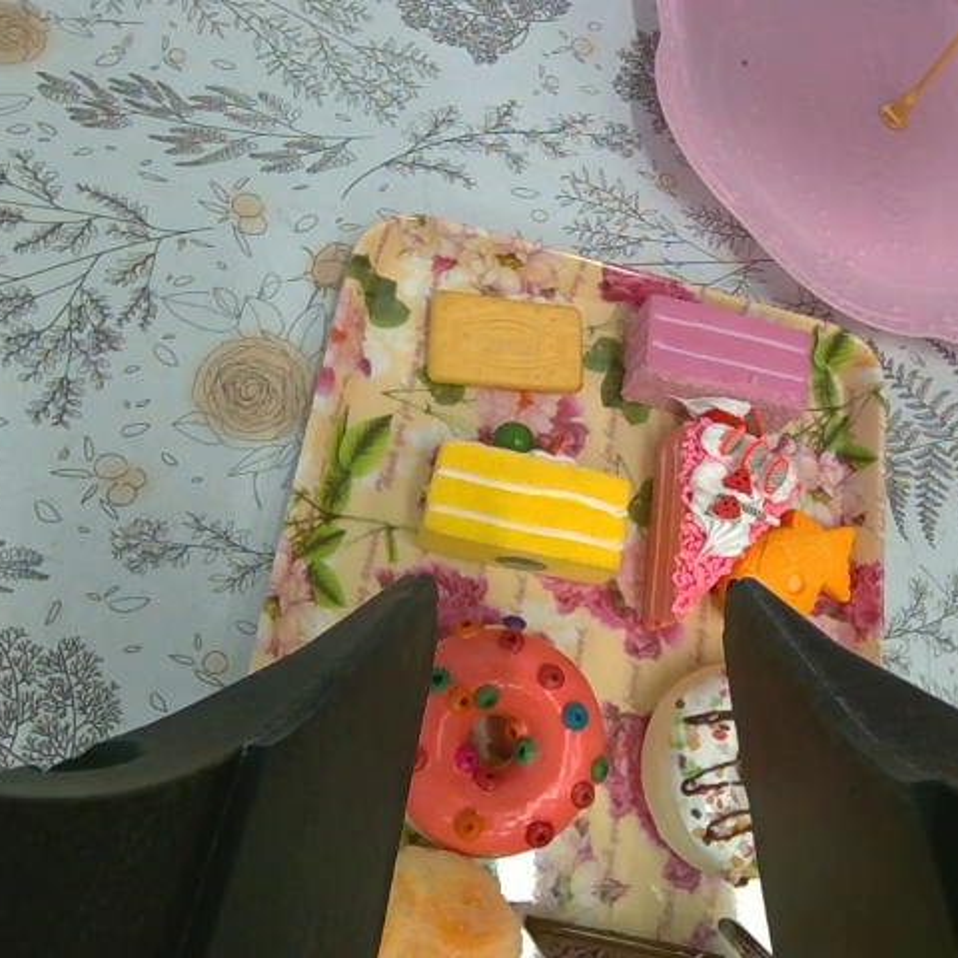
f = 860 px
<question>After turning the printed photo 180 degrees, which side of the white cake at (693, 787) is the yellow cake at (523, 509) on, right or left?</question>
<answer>Right.</answer>
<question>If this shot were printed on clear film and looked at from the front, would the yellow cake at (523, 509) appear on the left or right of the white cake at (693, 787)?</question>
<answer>Left.</answer>
